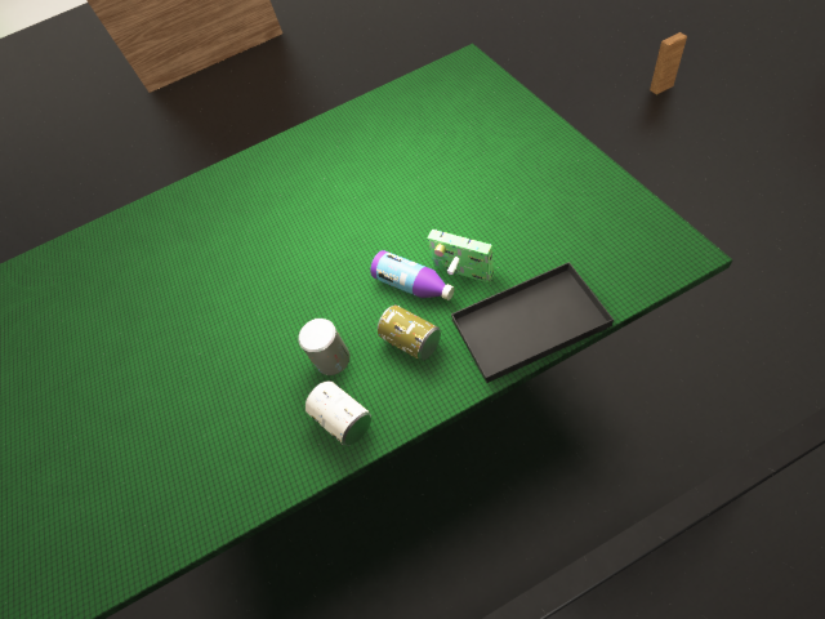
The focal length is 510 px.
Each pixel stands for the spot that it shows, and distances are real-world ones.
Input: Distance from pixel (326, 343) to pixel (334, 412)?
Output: ~128 mm.
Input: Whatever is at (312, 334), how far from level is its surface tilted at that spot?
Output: ~0°.
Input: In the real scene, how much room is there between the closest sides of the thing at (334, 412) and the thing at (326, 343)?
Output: ~35 mm.
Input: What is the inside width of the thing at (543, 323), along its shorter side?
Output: ~154 mm.
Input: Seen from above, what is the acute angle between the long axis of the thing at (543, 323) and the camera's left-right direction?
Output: ~22°.
